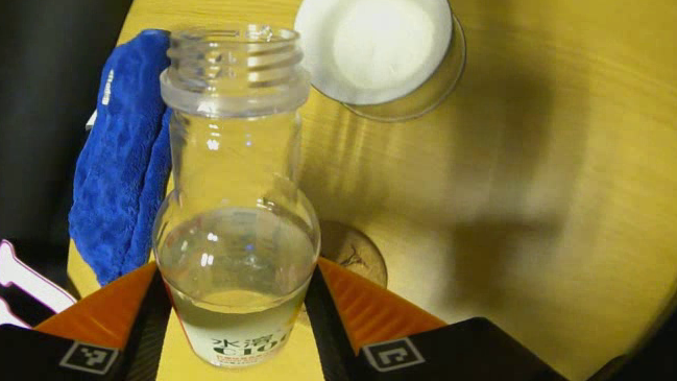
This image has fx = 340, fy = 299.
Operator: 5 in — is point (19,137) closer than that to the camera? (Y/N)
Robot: N.
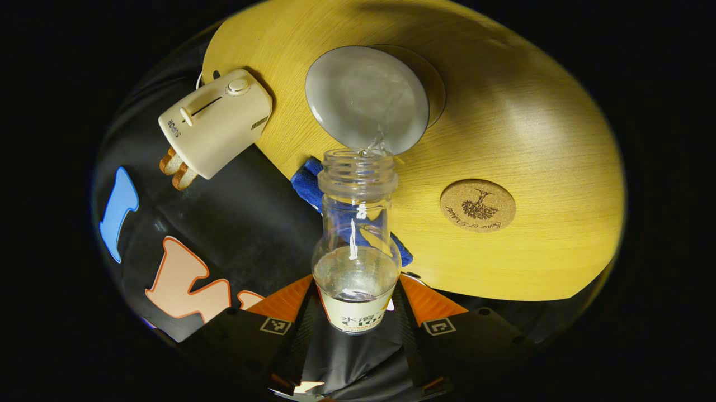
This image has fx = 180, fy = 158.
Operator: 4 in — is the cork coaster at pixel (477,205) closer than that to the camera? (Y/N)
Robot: N.
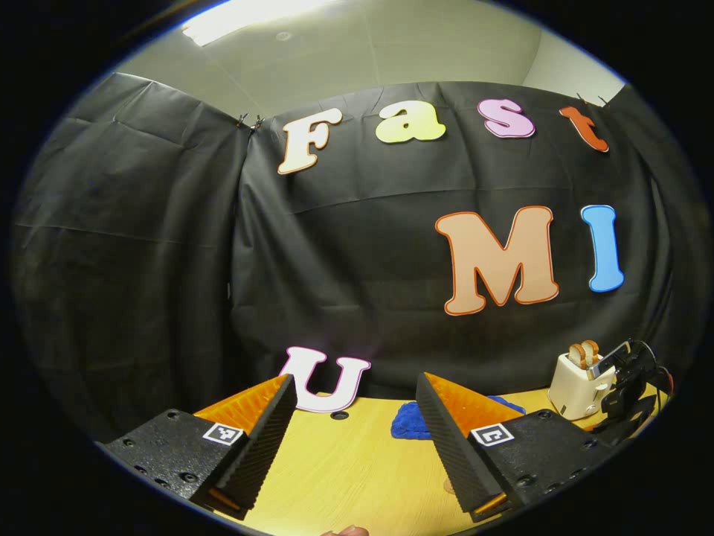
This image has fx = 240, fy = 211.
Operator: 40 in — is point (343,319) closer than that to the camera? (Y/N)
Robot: Y.
